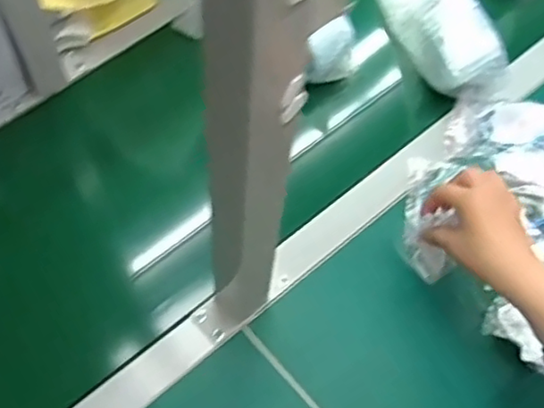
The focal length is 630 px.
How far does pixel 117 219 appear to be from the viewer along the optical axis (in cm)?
96.0

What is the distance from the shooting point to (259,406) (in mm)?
603

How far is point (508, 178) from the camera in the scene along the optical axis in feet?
2.227

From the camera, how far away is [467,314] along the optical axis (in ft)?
2.077

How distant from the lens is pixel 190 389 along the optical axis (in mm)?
591

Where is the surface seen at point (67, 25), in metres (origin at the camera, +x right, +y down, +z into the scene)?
(-0.229, -0.195, 0.720)

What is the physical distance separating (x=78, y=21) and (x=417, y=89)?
0.397m

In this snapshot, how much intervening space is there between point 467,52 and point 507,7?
0.535 feet

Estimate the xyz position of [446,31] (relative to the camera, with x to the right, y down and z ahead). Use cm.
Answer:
(19.9, -19.3, 76.6)

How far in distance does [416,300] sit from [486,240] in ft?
0.561

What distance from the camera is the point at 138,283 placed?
1.012 meters

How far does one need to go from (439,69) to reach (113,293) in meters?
0.559

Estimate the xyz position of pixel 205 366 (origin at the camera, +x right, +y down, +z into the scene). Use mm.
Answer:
(-65, 161, 599)

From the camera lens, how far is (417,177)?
26.66 inches

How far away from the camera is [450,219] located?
0.565 m

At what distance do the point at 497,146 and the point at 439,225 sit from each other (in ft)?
0.608

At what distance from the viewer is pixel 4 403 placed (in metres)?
0.818
